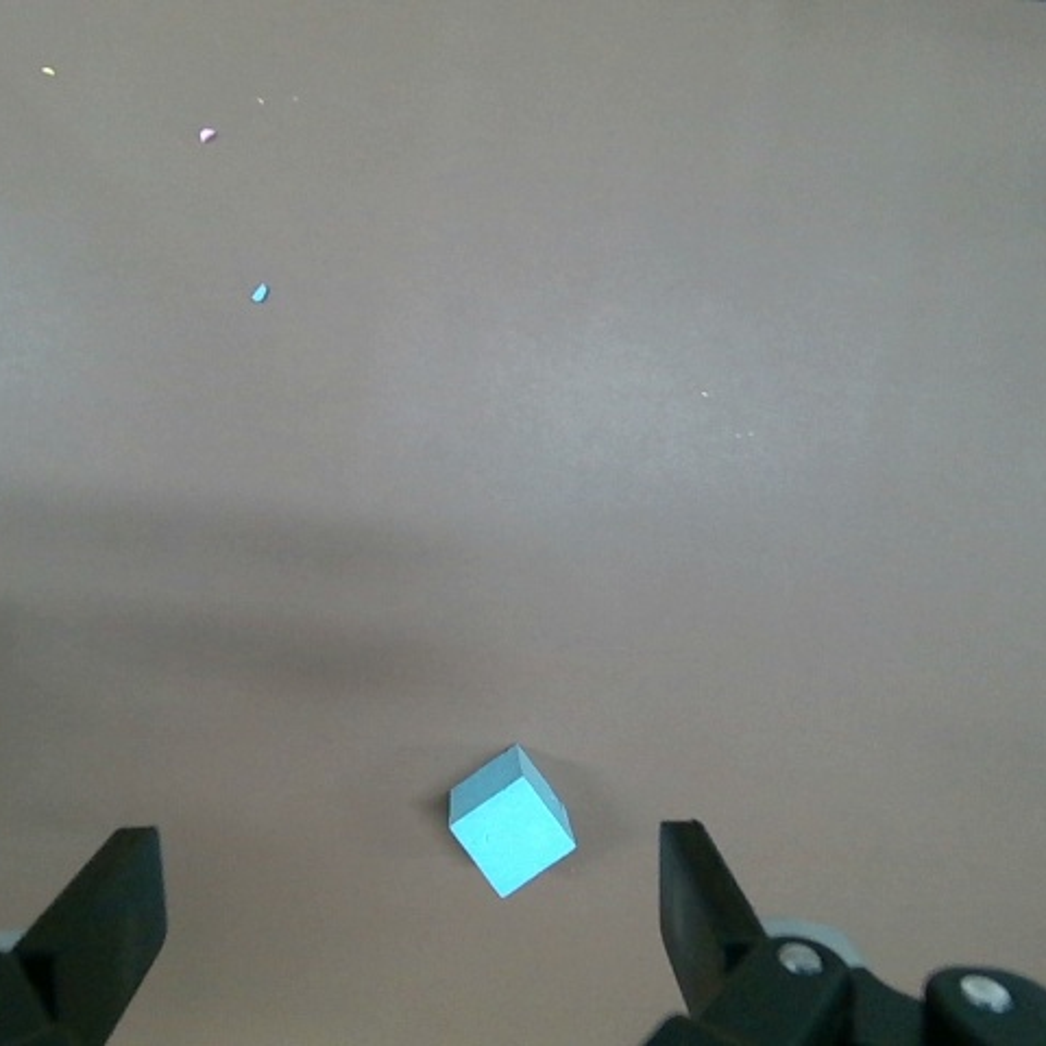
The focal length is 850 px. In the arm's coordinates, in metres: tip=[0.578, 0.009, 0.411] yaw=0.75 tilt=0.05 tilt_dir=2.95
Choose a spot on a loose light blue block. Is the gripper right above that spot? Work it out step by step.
Loose light blue block: at (513, 820)
Where the gripper would land: (467, 569)
Gap right in the image ≈ 0.028 m
Gap up in the image ≈ -0.152 m
Image right, in the arm's axes = (cos(yaw), sin(yaw)) = (cos(0.75), sin(0.75)) = (0.732, 0.682)
Image up, in the arm's axes = (-sin(yaw), cos(yaw)) = (-0.682, 0.732)
Move = gap right × image right + gap up × image up = 0.028 × (0.732, 0.682) + (-0.152) × (-0.682, 0.732) = (0.124, -0.092) m
New position = tip + move = (0.578, 0.009) + (0.124, -0.092) = (0.702, -0.083) m
Distance to move = √(0.124² + (-0.092)²) = 0.154 m
Lined up (within 0.02 m)? 0.154 ≥ 0.02, so no
